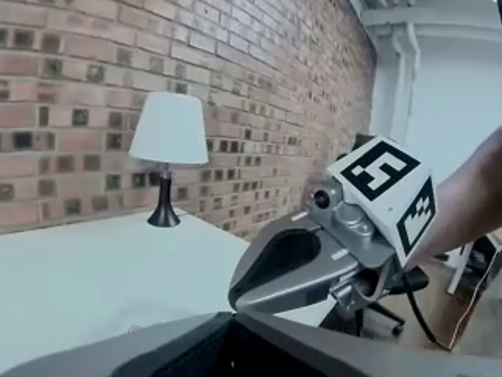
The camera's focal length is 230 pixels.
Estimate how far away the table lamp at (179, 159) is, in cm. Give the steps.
Actual size ≈ 17.7 cm
Edges: (136, 159), (208, 159)
Size in the image = 208 - 136 = 72 px
Depth = focal length · actual size / size in the image = 230 · 17.7 / 72 = 56.5 cm
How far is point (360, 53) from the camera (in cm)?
186.8
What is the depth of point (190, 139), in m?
0.56
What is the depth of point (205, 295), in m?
0.38
